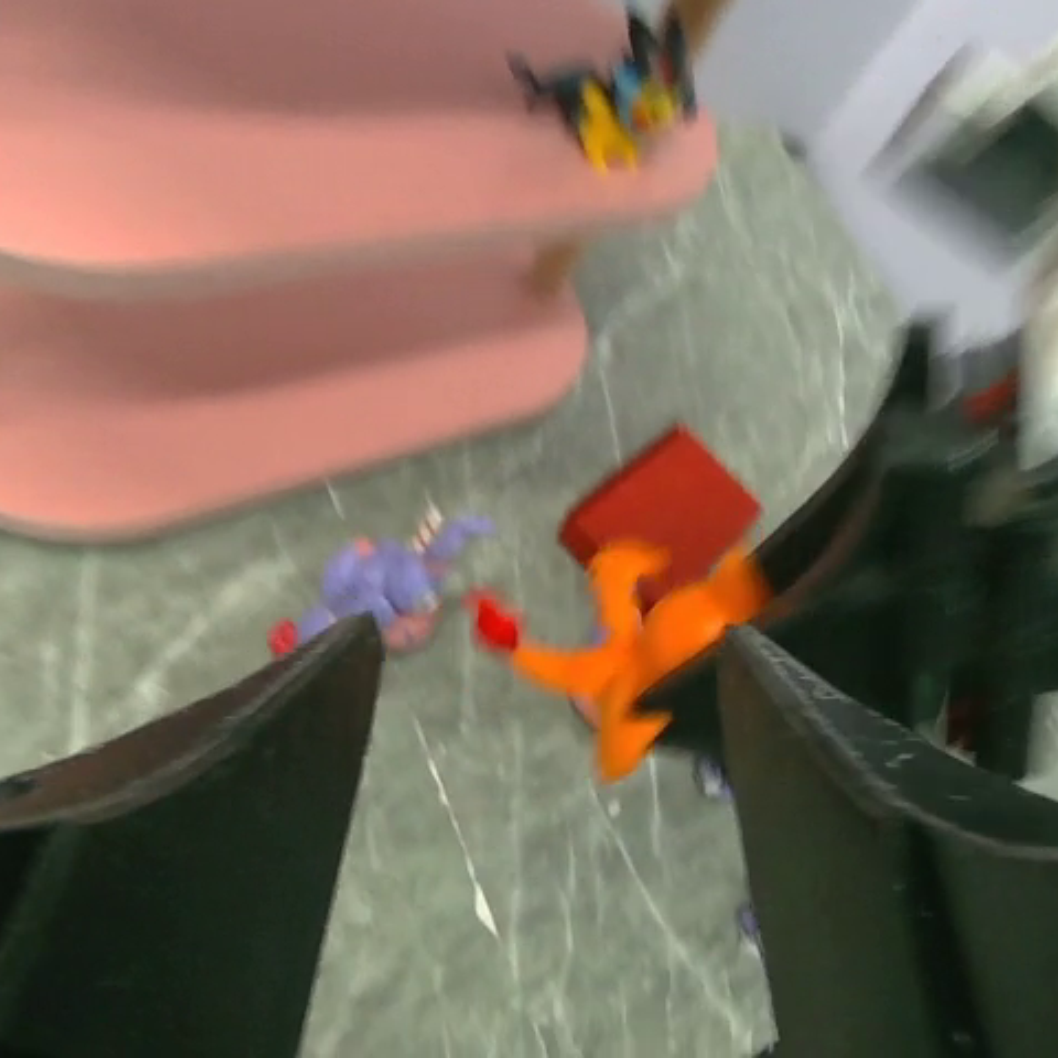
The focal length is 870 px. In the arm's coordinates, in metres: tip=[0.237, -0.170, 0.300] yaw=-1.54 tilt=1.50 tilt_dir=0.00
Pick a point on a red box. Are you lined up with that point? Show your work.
Red box: pixel (668, 497)
Going straight down, the gripper lands at: (280, 922)
Error right in the image ~ 0.179 m
Error up in the image ~ 0.262 m
Image right, in the arm's axes = (cos(yaw), sin(yaw)) = (cos(-1.54), sin(-1.54)) = (0.031, -1.000)
Image up, in the arm's axes = (-sin(yaw), cos(yaw)) = (1.000, 0.031)
Move = error right * image right + error up * image up = 0.179 * (0.031, -1.000) + 0.262 * (1.000, 0.031) = (0.268, -0.171) m
Target = tip + move = (0.237, -0.170) + (0.268, -0.171) = (0.505, -0.341) m
Distance to move = sqrt(0.268**2 + (-0.171)**2) = 0.318 m
Lined up (within 0.02 m)? 0.318 >= 0.02, so no
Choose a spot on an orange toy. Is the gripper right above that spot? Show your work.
Orange toy: pixel (644, 649)
Going straight down, the gripper lands at: (280, 922)
Error right in the image ~ 0.054 m
Error up in the image ~ 0.039 m
Image right, in the arm's axes = (cos(yaw), sin(yaw)) = (cos(-1.54), sin(-1.54)) = (0.031, -1.000)
Image up, in the arm's axes = (-sin(yaw), cos(yaw)) = (1.000, 0.031)
Move = error right * image right + error up * image up = 0.054 * (0.031, -1.000) + 0.039 * (1.000, 0.031) = (0.041, -0.053) m
Target = tip + move = (0.237, -0.170) + (0.041, -0.053) = (0.278, -0.223) m
Distance to move = sqrt(0.041**2 + (-0.053)**2) = 0.067 m
Lined up (within 0.02 m)? 0.067 >= 0.02, so no
